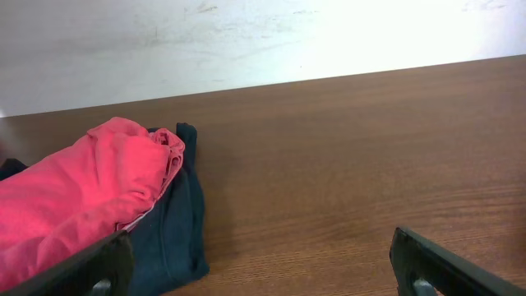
Operator: Operator question: is the orange-red garment near (74,197) on the right of the gripper?
Robot: no
Operator: camera to the orange-red garment near (74,197) distance pls
No need to be exact. Spell it out.
Robot: ten inches
